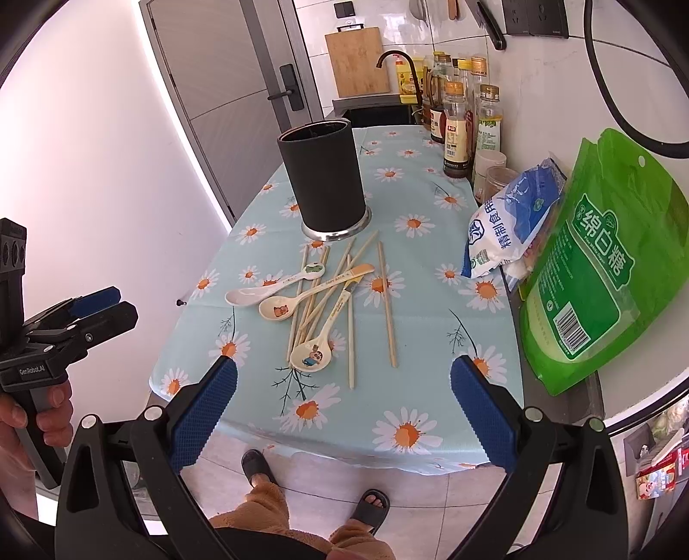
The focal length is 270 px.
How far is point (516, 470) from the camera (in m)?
0.042
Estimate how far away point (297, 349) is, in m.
0.284
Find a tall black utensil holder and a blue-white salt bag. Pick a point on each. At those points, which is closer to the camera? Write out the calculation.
Tall black utensil holder: at (323, 179), depth ≈ 34.0 cm
Blue-white salt bag: at (512, 224), depth ≈ 27.5 cm
Compare the depths: 27.5 < 34.0
Closer: blue-white salt bag
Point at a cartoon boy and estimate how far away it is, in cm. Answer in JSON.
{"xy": [313, 357], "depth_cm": 28.4}
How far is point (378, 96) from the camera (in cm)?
104.9
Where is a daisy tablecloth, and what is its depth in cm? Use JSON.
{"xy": [430, 302], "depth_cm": 30.4}
